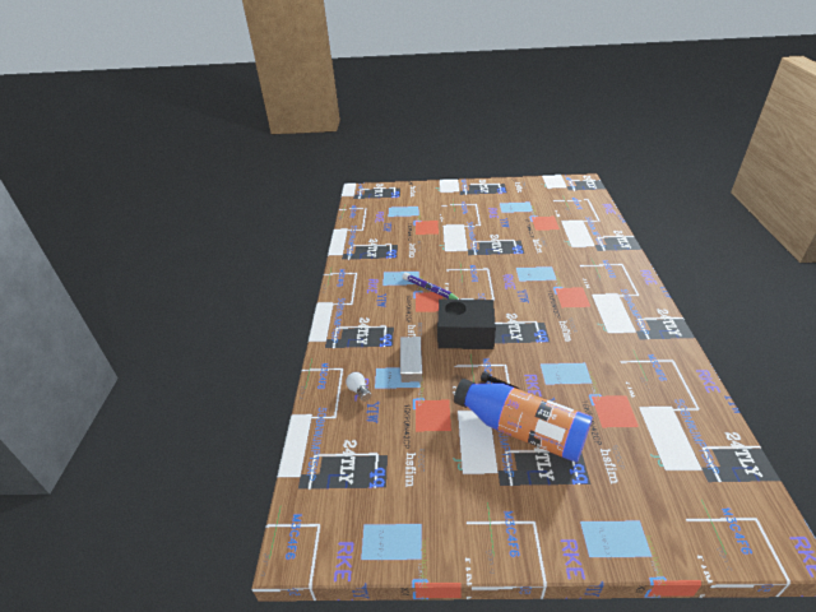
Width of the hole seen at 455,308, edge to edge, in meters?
0.028
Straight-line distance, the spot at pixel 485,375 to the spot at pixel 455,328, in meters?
0.070
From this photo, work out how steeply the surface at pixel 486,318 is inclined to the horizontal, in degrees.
0
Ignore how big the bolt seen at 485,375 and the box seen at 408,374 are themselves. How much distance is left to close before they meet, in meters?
0.069
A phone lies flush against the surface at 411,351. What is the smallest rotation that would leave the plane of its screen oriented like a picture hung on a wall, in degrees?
90
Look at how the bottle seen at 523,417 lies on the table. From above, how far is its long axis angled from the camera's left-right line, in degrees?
30
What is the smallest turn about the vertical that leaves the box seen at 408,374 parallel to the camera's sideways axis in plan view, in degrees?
89
